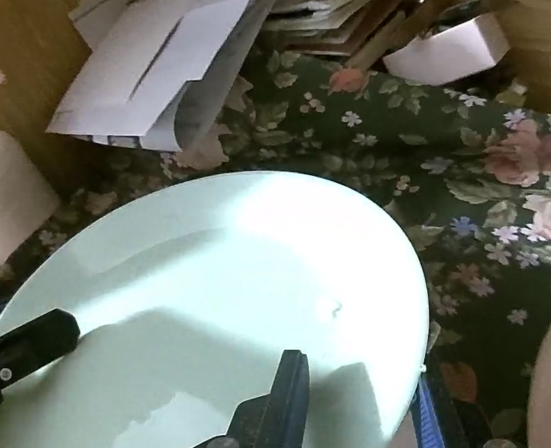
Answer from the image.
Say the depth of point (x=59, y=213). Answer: Its depth is about 332mm.
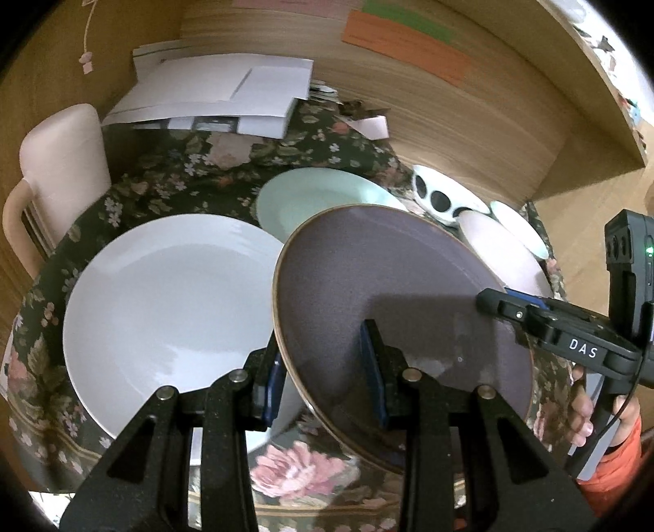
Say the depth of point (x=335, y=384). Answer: Its depth is about 99mm.
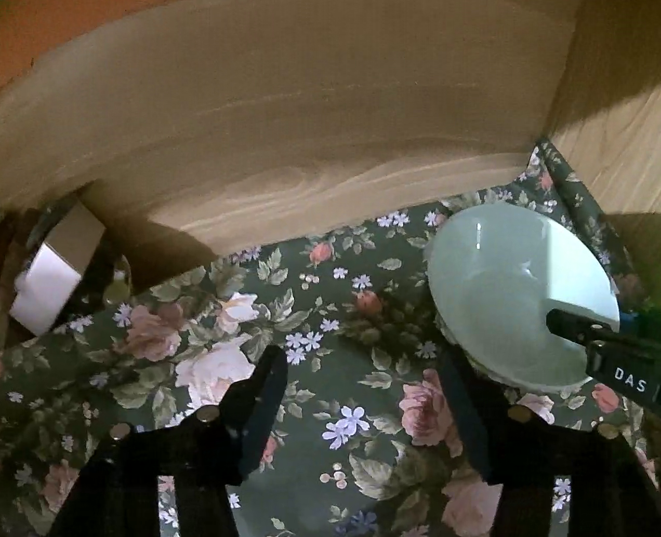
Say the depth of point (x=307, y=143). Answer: Its depth is about 220mm.
